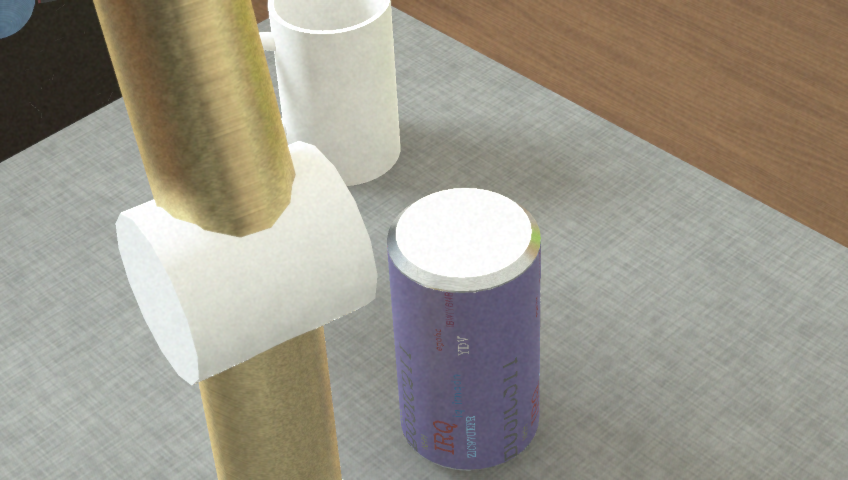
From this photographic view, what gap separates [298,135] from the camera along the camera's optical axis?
2.830ft

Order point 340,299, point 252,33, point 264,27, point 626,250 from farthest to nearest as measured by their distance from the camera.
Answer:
point 264,27
point 626,250
point 340,299
point 252,33

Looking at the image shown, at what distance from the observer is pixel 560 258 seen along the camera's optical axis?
0.823 m

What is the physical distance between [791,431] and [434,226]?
205mm

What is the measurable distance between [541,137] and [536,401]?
0.769 feet

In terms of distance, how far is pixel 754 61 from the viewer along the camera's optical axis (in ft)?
7.528

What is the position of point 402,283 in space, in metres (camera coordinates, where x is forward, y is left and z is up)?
(0.650, 0.009, -0.018)

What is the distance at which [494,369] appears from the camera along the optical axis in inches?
26.32

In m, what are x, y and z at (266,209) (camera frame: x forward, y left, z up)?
(0.509, 0.052, 0.010)

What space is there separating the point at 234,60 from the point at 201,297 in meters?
0.078

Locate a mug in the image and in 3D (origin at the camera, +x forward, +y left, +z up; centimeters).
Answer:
[338,81], at (82.8, 4.6, 8.5)

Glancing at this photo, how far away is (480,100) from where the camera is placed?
93.2 cm

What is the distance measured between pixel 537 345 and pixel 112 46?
0.272 m

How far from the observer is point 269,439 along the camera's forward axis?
56.5 cm

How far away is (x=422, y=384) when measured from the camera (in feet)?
2.238

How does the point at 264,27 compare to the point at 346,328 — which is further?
the point at 264,27

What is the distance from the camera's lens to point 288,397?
554 millimetres

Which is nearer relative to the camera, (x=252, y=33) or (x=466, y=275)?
(x=252, y=33)
